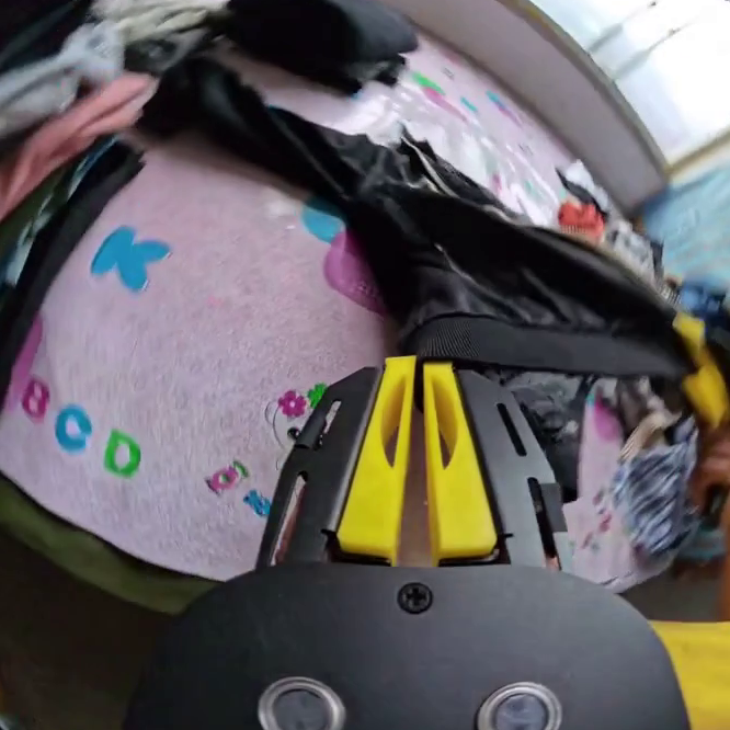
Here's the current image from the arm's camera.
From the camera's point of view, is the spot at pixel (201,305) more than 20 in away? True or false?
False
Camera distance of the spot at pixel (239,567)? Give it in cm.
25.5 cm
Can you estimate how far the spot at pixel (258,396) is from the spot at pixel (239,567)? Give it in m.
0.176 m
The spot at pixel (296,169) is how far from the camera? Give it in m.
0.404 m
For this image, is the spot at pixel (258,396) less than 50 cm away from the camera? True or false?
True
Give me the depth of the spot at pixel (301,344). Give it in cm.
35.4 cm
